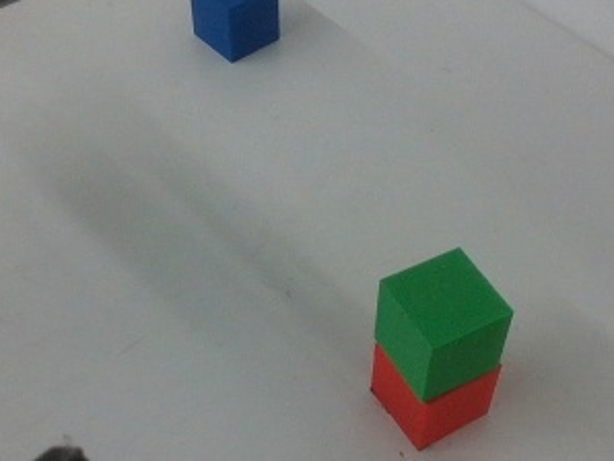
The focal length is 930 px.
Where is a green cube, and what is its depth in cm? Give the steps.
Location: (444, 313)
Endpoints: (384, 350), (499, 295)
Span in the image = sqrt((499 - 384)^2 + (350 - 295)^2) = 127 px
True span ≈ 6.9 cm
Depth = focal length * true span / span in the image = 930 * 6.9 / 127 = 50.5 cm
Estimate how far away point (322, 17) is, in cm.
77.2
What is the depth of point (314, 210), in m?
0.642
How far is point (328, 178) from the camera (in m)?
0.662
